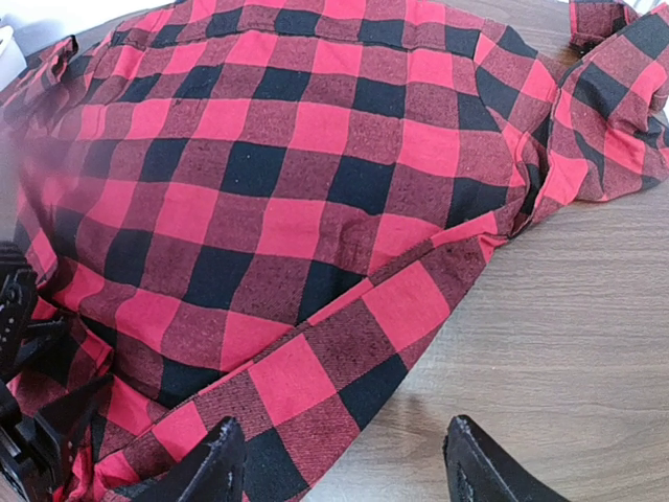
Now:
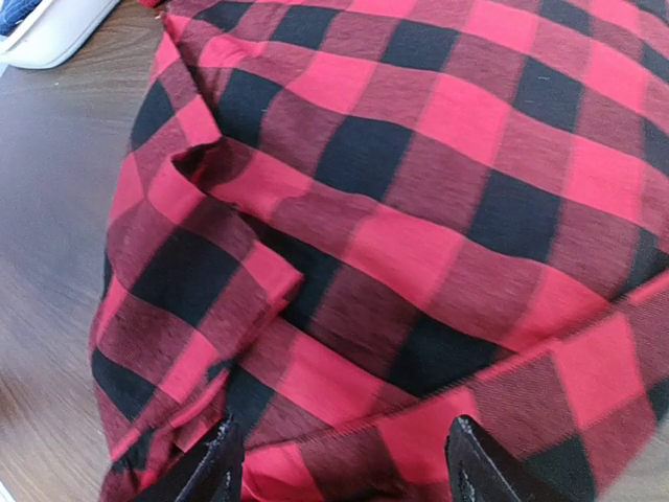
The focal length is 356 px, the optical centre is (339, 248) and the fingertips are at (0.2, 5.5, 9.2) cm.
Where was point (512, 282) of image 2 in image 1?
[207, 327]
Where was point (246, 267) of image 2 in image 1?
[83, 347]
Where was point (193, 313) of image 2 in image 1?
[62, 377]
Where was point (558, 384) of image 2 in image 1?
[255, 393]
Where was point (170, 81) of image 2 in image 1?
[25, 220]
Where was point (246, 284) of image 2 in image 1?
[84, 358]
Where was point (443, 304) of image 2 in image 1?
[169, 349]
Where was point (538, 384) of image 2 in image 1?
[240, 394]
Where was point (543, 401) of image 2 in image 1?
[244, 406]
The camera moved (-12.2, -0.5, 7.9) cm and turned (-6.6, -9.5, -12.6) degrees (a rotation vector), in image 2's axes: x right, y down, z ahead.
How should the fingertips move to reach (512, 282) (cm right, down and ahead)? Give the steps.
Same point in image 1: (207, 327)
Lens distortion: too large to triangulate
Depth by eye ≈ 13.7 cm
Right of the camera ≈ 7.3 cm
Down from the camera ≈ 1.4 cm
From the fingertips = (right, down, depth) − fingertips = (7.3, 1.4, 13.7) − (0.2, 5.5, 9.2) = (7.1, -4.1, 4.5) cm
Would the fingertips close on that exact spot? no
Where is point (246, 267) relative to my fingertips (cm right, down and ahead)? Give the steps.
Same point in image 1: (83, 347)
Lens distortion: too large to triangulate
Depth by eye ≈ 15.2 cm
Right of the camera = (x − centre x) × depth ÷ focal length = (246 − 339) × 15.2 ÷ 356 = -4.0 cm
Down from the camera = (y − centre y) × depth ÷ focal length = (267 − 248) × 15.2 ÷ 356 = 0.8 cm
From the fingertips = (right, down, depth) − fingertips = (-4.0, 0.8, 15.2) − (0.2, 5.5, 9.2) = (-4.2, -4.7, 6.0) cm
Would the fingertips close on that exact spot? no
